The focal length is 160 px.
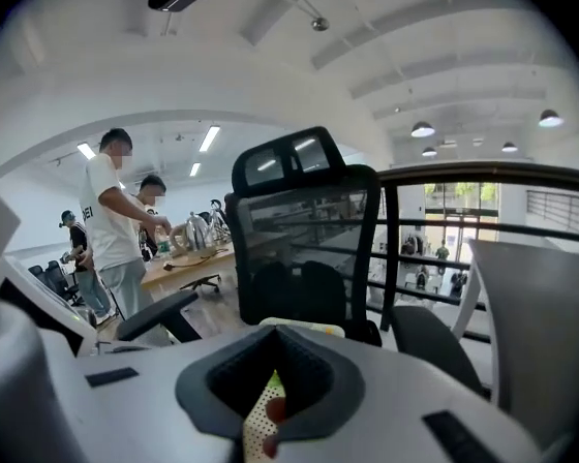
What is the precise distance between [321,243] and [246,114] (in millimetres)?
2051

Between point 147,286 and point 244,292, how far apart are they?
405mm

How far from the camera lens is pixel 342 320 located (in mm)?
421

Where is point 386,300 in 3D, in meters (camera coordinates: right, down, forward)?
(0.557, 0.377, 0.768)

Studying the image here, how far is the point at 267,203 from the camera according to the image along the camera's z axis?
20.88 inches

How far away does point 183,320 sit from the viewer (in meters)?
0.348

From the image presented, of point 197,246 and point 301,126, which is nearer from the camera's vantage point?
point 197,246

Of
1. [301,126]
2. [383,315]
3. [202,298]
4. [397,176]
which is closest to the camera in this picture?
[397,176]

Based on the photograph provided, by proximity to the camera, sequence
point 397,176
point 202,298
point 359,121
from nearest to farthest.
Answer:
1. point 397,176
2. point 202,298
3. point 359,121

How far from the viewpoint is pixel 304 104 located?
2359 millimetres

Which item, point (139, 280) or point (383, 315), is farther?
point (383, 315)

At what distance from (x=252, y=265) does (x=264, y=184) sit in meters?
0.286

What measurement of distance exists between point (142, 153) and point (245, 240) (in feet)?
15.475

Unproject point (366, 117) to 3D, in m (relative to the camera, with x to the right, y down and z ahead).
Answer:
(2.366, -3.475, 4.012)

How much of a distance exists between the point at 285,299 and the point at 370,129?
5.652 m

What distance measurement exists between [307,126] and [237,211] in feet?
8.502

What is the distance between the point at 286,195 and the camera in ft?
1.663

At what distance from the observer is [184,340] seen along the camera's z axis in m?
0.329

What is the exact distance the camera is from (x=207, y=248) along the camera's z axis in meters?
0.711

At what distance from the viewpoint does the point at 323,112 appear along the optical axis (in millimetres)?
2697

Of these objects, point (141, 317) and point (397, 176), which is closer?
point (141, 317)

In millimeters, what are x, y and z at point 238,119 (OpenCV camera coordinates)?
(-628, -1468, 1739)

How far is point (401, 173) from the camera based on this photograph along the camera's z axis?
0.595 metres
